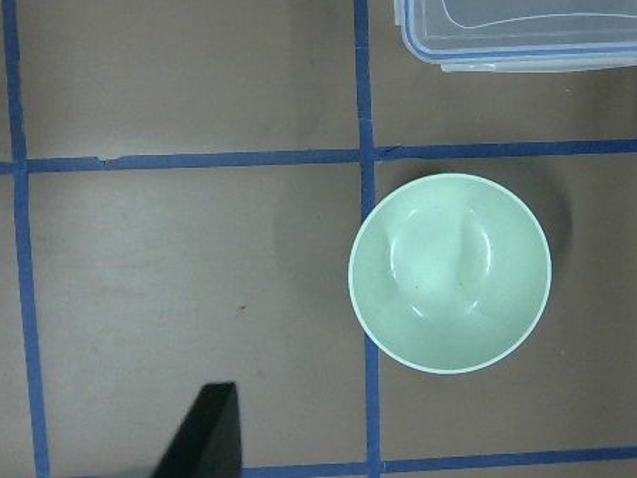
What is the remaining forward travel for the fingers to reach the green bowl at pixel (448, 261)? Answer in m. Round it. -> About 0.32 m, forward only.
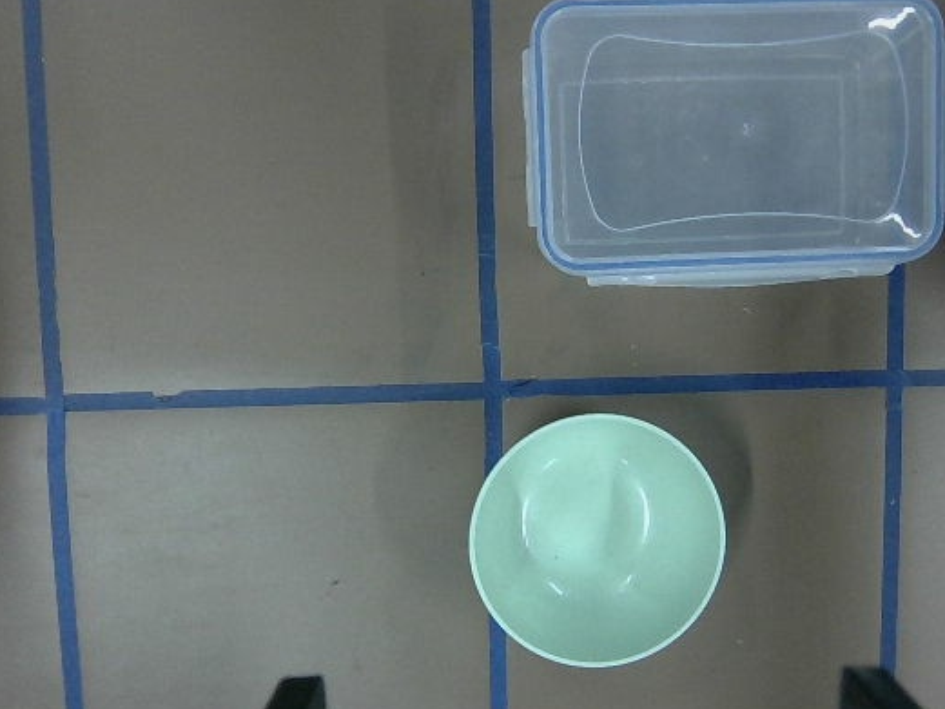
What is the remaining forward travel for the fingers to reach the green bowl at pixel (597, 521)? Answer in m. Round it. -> About 0.32 m, forward only.
